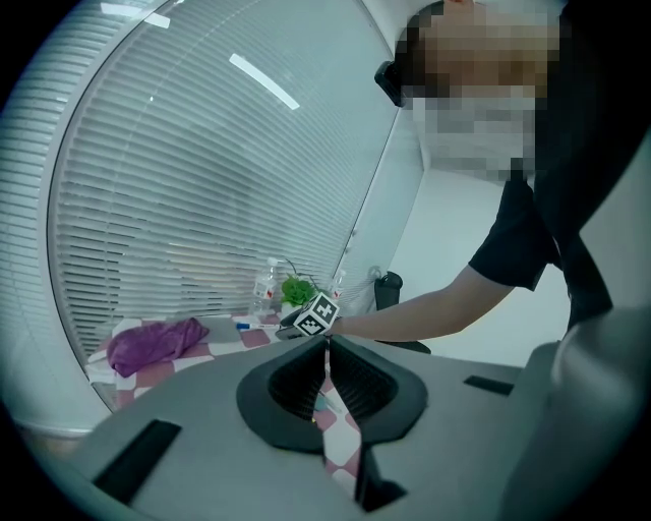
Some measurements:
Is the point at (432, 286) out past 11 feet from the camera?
no

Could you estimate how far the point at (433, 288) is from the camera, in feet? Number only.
5.5

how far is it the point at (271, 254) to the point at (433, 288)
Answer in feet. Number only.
6.4

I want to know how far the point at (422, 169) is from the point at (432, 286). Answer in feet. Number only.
5.0

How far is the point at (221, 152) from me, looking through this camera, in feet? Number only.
1.0

